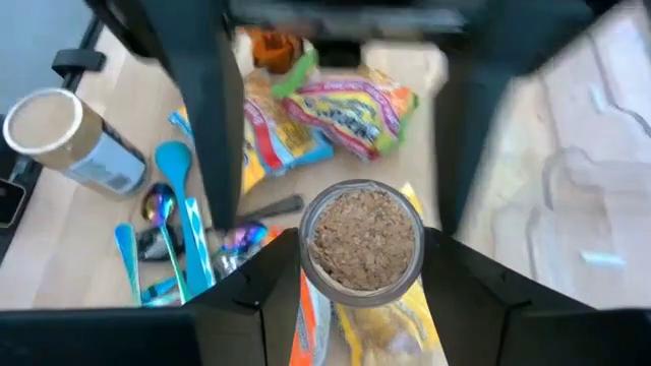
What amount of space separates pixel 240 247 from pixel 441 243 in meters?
0.258

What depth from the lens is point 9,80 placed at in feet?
1.267

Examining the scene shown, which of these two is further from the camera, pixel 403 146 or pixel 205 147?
pixel 403 146

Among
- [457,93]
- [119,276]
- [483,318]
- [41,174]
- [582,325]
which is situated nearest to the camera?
[582,325]

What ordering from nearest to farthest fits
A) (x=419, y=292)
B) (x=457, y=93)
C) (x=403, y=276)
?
(x=403, y=276), (x=457, y=93), (x=419, y=292)

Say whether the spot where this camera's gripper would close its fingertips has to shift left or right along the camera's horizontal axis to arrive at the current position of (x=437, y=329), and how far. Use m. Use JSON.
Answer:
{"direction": "right", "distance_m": 0.020}

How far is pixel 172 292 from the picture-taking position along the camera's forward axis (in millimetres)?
303

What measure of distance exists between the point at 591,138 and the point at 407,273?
40.2 centimetres

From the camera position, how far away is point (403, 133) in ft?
1.137

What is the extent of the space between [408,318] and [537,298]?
0.219 m

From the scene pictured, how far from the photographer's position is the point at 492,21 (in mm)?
97

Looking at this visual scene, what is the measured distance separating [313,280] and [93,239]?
1.080ft

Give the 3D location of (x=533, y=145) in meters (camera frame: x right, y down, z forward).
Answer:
(0.233, -0.044, 0.368)

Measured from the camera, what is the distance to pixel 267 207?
337mm

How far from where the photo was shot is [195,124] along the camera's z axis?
0.098m

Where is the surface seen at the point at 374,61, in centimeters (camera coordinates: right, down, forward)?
(5.9, -15.3, 40.6)

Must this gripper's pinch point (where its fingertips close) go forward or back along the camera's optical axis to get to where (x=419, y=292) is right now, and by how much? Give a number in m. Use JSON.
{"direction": "forward", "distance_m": 0.153}

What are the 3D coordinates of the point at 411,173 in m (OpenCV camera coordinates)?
(0.091, -0.012, 0.354)

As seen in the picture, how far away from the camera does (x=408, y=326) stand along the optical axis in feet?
0.854

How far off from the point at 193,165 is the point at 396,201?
1.003 ft

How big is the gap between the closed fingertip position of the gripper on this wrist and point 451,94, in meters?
0.063

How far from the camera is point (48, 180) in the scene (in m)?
0.346

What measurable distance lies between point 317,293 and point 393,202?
6.06 inches

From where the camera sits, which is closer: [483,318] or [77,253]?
[483,318]

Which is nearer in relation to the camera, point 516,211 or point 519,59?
point 519,59

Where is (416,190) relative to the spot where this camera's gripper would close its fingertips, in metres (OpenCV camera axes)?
(0.084, -0.012, 0.238)

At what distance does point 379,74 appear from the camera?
0.356 m
